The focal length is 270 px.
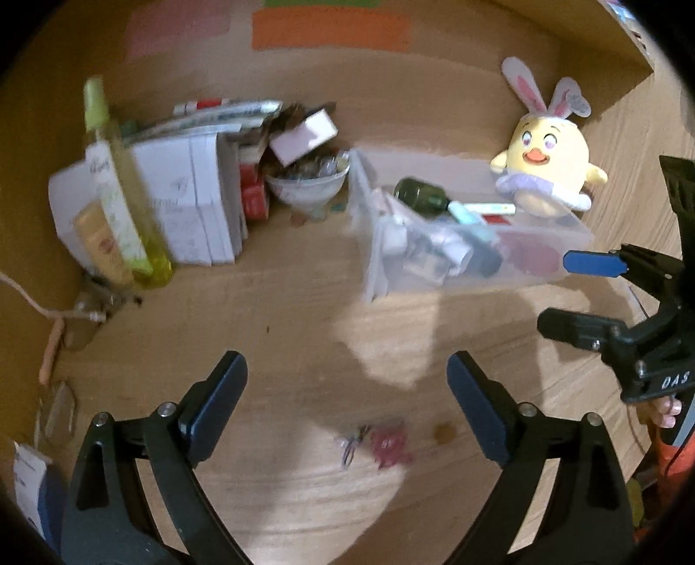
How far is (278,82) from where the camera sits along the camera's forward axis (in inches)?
10.48

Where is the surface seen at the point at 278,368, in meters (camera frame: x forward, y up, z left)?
(0.180, -0.062, 0.050)

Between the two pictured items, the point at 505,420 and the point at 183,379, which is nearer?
the point at 505,420

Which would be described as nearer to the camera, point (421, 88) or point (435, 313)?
point (435, 313)

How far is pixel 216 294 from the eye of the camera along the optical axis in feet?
0.745

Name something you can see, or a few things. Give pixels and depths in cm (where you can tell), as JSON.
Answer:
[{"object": "wooden desk", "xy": [282, 304], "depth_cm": 22.2}, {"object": "clear bin", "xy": [543, 243]}]

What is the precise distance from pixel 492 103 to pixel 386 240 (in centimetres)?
37.7

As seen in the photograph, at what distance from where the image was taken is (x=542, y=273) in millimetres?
234

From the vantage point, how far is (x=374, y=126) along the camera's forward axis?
33.9cm

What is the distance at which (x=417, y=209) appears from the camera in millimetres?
295

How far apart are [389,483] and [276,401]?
9.2 cm

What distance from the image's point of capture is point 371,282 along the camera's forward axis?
212 mm

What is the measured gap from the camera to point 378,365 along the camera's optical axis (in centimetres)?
18.5

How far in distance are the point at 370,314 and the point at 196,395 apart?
16.0 cm

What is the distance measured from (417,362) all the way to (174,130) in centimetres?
29.6

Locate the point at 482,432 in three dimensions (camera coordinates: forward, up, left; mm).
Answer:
(71, -50, -45)

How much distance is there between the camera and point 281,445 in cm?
14.0

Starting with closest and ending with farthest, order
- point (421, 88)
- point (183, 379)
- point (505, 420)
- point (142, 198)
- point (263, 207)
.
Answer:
point (505, 420) < point (183, 379) < point (142, 198) < point (263, 207) < point (421, 88)
